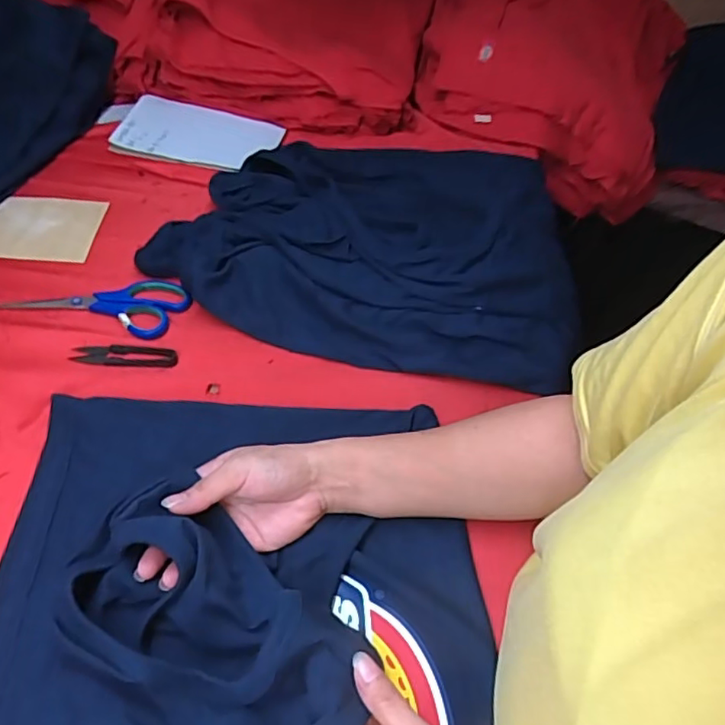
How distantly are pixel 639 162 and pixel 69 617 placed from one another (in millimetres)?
890

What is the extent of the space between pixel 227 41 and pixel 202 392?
0.520 m

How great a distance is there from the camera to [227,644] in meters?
0.373

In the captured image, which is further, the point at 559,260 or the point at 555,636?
the point at 559,260

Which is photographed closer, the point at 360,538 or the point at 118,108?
the point at 360,538

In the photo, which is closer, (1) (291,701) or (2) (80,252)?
(1) (291,701)

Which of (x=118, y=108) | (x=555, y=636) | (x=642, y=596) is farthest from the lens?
(x=118, y=108)

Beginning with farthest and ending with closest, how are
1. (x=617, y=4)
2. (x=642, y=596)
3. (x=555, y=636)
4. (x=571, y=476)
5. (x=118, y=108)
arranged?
(x=617, y=4) > (x=118, y=108) > (x=571, y=476) > (x=555, y=636) > (x=642, y=596)

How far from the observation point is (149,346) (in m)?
0.546

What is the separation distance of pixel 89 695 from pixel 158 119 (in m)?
0.719

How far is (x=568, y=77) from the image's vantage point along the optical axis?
0.885 m

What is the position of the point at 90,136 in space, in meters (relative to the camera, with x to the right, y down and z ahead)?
(-0.360, -0.297, 0.760)

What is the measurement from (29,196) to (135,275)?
0.689ft

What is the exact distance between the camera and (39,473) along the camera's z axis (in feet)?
1.479

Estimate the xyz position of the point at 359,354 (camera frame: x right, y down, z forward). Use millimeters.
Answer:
(-4, -7, 554)

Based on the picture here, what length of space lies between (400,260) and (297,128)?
0.323 m

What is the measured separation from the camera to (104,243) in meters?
0.651

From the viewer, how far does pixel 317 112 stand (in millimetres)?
776

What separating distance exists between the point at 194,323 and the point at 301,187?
194 mm

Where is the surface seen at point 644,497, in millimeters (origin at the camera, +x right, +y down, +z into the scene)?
(118, 57, 247)

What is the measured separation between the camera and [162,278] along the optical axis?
59.7cm

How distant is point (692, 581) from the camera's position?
21.7 cm

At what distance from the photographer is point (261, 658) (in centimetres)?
32.5
